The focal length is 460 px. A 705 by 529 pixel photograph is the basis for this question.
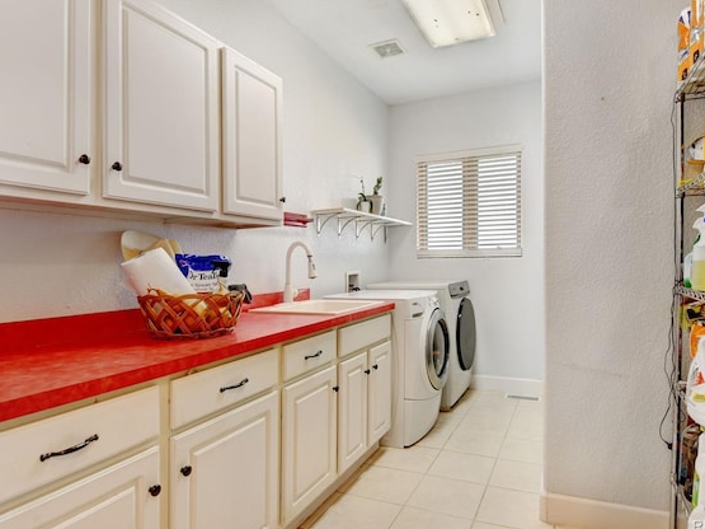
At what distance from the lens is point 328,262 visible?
129 inches

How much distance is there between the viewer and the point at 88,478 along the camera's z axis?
41.9 inches

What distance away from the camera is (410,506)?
2.08 meters

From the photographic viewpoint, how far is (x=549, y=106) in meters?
1.96

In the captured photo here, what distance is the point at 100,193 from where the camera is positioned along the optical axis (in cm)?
145

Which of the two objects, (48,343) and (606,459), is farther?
(606,459)

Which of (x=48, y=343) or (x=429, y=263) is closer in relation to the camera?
(x=48, y=343)

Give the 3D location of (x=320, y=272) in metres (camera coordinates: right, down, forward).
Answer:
(-0.22, 0.06, 3.18)

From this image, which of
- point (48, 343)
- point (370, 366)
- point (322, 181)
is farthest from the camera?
point (322, 181)

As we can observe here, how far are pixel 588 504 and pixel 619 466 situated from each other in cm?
21

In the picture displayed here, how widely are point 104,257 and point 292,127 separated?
1499 mm

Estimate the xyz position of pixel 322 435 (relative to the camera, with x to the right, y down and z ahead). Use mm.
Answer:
(-130, 736, 1982)

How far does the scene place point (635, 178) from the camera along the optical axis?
5.98 feet

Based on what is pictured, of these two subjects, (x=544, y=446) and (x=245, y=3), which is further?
(x=245, y=3)

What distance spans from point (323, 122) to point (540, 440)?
251 cm

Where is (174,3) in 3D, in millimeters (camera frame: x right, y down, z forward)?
(-778, -1145, 2048)

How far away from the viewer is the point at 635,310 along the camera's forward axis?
1.83 meters

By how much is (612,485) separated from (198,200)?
2033mm

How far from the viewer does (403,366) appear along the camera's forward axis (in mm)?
2757

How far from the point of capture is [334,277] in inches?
131

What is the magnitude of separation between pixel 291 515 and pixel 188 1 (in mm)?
2239

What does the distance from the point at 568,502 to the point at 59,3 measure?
2524 millimetres

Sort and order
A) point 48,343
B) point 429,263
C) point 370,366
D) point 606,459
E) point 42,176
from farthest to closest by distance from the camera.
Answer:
point 429,263 > point 370,366 > point 606,459 > point 48,343 > point 42,176
